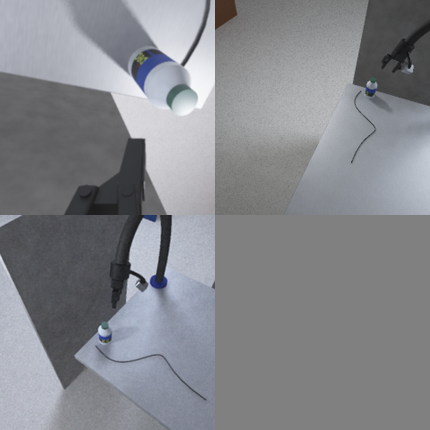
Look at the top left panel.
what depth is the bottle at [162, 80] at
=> That's 19.9cm.
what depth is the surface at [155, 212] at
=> That's 41.4cm.
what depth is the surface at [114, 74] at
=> That's 28.1cm.
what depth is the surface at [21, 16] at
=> That's 23.0cm.
